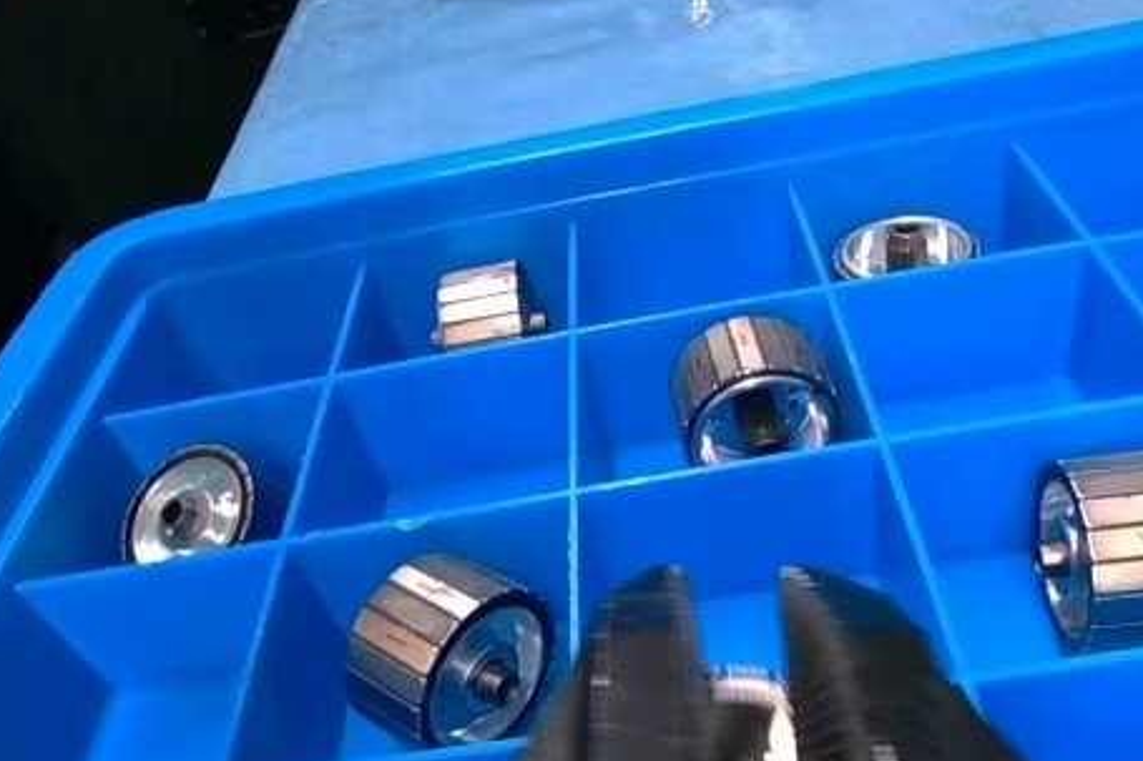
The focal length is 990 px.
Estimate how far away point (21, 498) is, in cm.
18.3
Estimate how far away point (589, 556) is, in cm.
17.2
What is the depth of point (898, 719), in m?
0.072
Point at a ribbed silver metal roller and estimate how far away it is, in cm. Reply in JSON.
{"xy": [445, 639], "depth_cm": 14.7}
